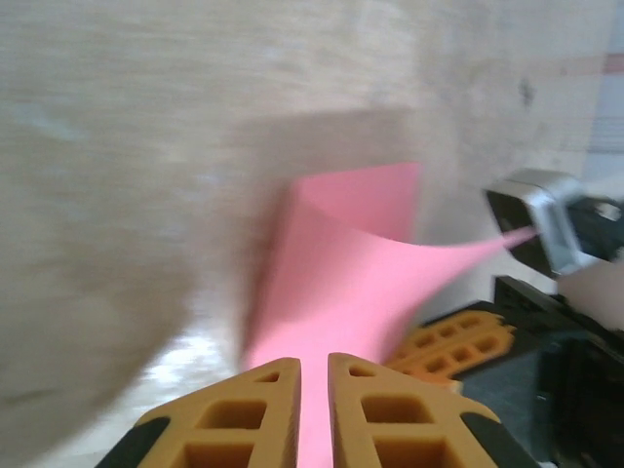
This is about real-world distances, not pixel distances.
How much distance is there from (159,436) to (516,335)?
0.513 ft

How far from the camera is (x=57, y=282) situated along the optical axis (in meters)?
0.073

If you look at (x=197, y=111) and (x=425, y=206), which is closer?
(x=197, y=111)

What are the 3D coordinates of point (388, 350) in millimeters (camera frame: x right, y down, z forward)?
(39, 58, 184)

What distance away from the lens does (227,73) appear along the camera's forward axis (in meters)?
0.092

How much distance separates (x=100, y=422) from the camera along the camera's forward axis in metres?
0.085

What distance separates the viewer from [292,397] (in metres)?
0.071

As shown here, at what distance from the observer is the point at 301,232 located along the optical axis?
0.393 feet

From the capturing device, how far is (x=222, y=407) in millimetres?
72

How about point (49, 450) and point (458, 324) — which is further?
point (458, 324)

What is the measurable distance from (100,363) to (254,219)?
0.166ft

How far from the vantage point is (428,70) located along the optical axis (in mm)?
162

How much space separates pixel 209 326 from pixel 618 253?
157 mm

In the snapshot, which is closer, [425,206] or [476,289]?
[425,206]

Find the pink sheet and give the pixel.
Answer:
(341, 273)

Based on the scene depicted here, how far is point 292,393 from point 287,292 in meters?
0.050

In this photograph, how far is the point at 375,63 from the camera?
134mm

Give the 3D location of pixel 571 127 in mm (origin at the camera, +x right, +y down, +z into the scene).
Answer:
(289, -114, 412)
